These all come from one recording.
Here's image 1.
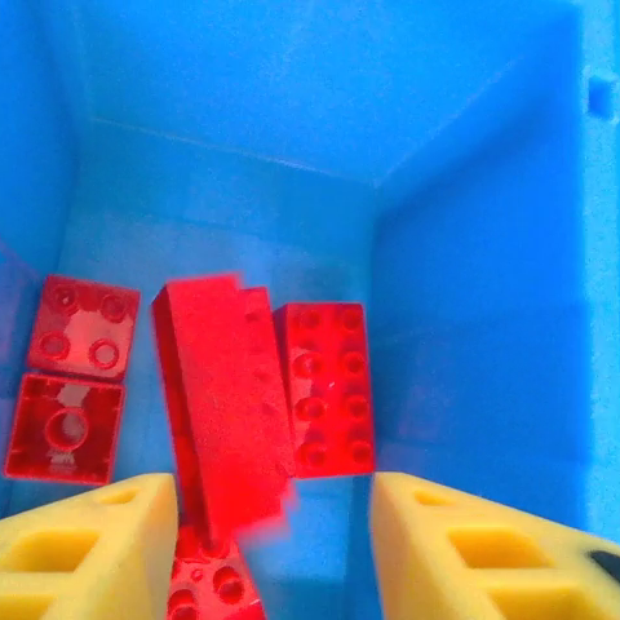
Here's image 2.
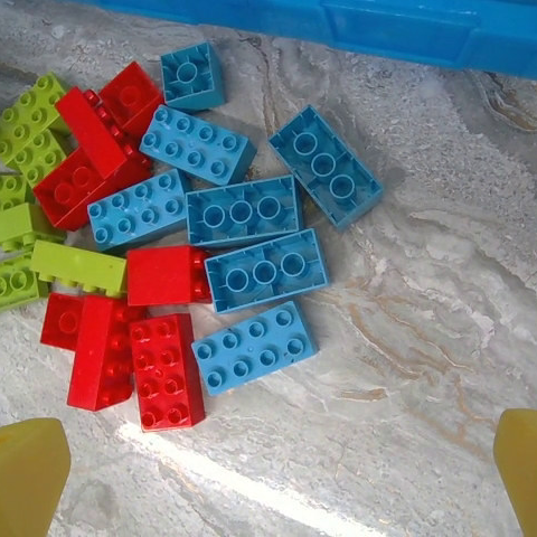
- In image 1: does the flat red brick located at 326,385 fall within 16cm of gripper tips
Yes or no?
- yes
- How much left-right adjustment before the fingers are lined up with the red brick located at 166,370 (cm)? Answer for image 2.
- left by 6.4cm
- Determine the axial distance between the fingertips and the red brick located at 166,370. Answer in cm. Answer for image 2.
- roughly 13.1cm
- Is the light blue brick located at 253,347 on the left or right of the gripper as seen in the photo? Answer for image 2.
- left
